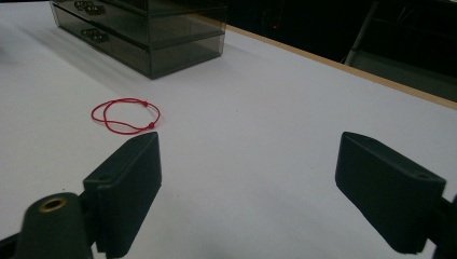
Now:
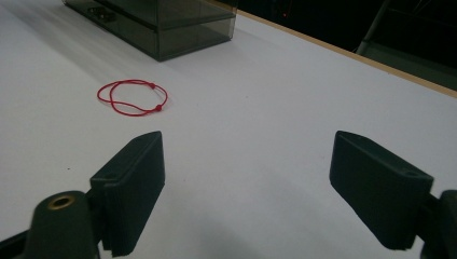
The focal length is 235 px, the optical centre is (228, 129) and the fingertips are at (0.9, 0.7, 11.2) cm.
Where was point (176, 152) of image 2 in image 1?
[169, 168]
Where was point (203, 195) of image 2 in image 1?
[196, 210]
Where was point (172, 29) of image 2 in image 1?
[164, 48]
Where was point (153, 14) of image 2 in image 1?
[145, 34]
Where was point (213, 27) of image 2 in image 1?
[204, 44]
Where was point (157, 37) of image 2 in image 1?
[149, 56]
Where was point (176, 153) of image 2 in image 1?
[169, 169]
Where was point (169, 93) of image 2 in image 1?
[162, 110]
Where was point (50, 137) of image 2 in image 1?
[45, 159]
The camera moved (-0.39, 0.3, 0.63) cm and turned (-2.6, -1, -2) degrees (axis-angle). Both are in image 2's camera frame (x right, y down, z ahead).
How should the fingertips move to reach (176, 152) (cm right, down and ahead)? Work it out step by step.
Same point in image 1: (169, 168)
Lens distortion: small
Corrected for the turn = (169, 168) rotated by (2.6, 1, 2) degrees = (173, 155)
Parallax in x = 173 − 176 = -3 px, too small to triangulate
Depth ≈ 17.1 cm
Right of the camera = (x − centre x) × depth ÷ focal length = (176 − 228) × 17.1 ÷ 235 = -3.8 cm
Down from the camera = (y − centre y) × depth ÷ focal length = (152 − 129) × 17.1 ÷ 235 = 1.7 cm
From the fingertips = (right, down, depth) − fingertips = (-3.8, 1.7, 17.1) − (0.9, 0.7, 11.2) = (-4.7, 1.0, 5.9) cm
Between the fingers? no
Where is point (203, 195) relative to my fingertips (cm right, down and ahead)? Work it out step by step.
Same point in image 1: (196, 210)
Lens distortion: small
Corrected for the turn = (196, 210) rotated by (2.6, 1, 2) degrees = (198, 197)
Parallax in x = 198 − 203 = -5 px, too small to triangulate
Depth ≈ 14.7 cm
Right of the camera = (x − centre x) × depth ÷ focal length = (203 − 228) × 14.7 ÷ 235 = -1.6 cm
Down from the camera = (y − centre y) × depth ÷ focal length = (195 − 129) × 14.7 ÷ 235 = 4.1 cm
From the fingertips = (right, down, depth) − fingertips = (-1.6, 4.1, 14.7) − (0.9, 0.7, 11.2) = (-2.5, 3.4, 3.5) cm
Between the fingers? no
